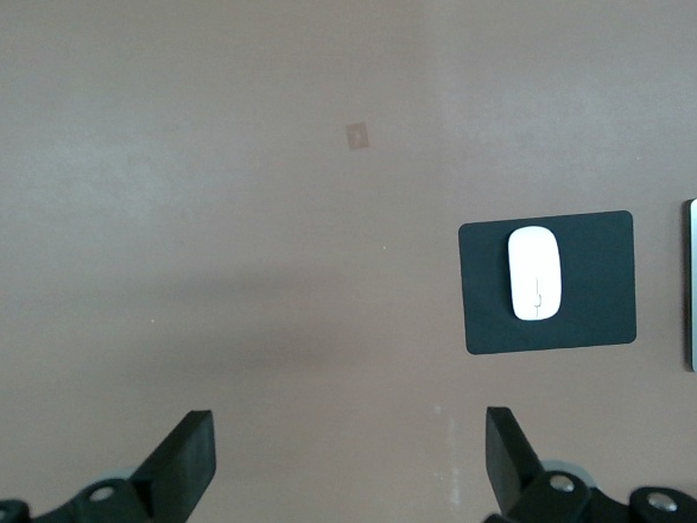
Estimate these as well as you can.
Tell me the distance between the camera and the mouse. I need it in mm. 538 mm
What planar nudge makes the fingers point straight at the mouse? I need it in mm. 187 mm to the right, 25 mm up
